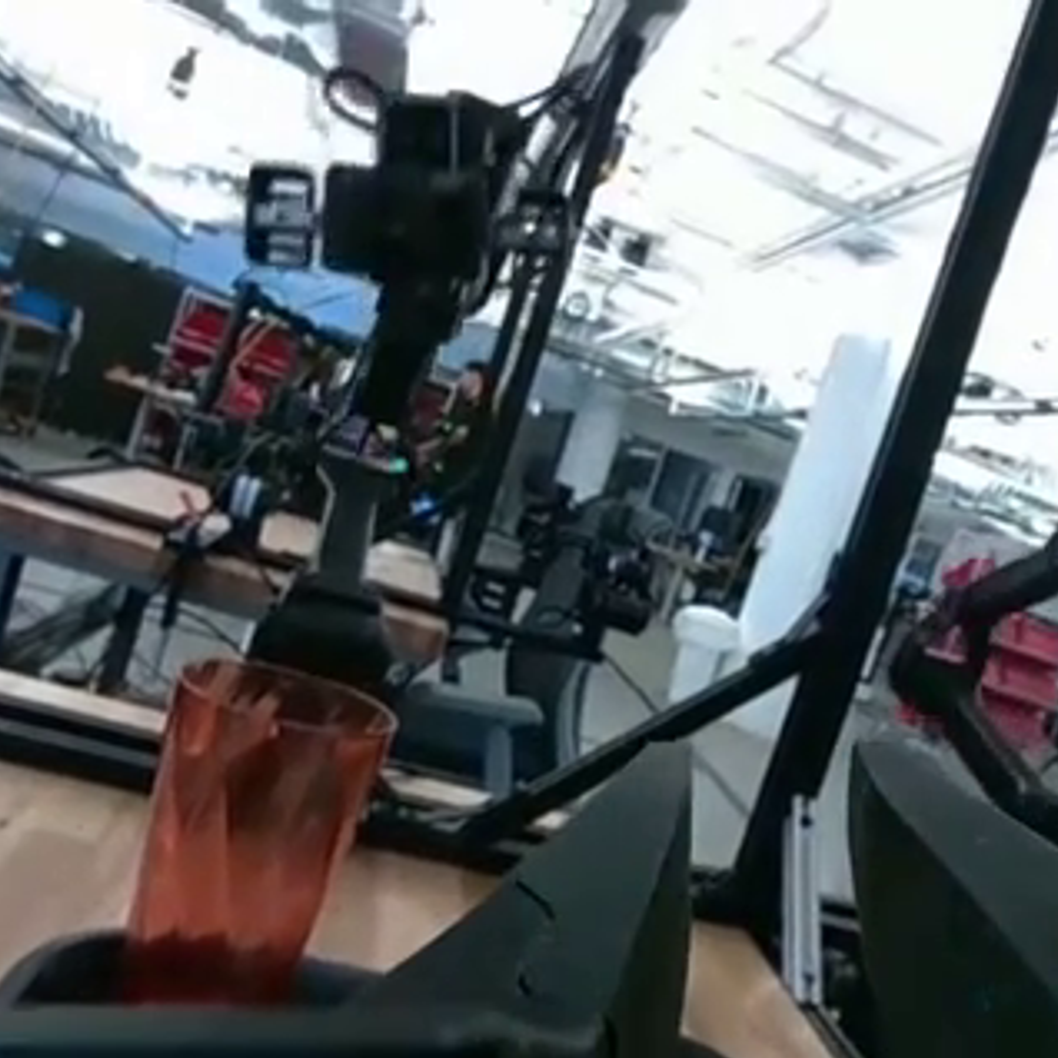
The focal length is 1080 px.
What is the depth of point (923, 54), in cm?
404.1
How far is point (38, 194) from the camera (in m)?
5.194
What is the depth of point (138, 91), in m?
5.179
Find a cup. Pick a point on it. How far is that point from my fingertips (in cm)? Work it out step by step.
Where the fingertips would meet: pixel (782, 796), depth ≈ 11.0 cm
Cup: pixel (271, 750), depth ≈ 41.5 cm
Forward = object depth − fingertip depth = 41.5 − 11.0 = 30.5 cm
Right of the fingertips ≈ -16.9 cm
Down from the fingertips ≈ 3.6 cm
Straight-line distance = √(forward² + right² + down²) = √(30.5² + (-16.9)² + 3.6²) = 35.1 cm
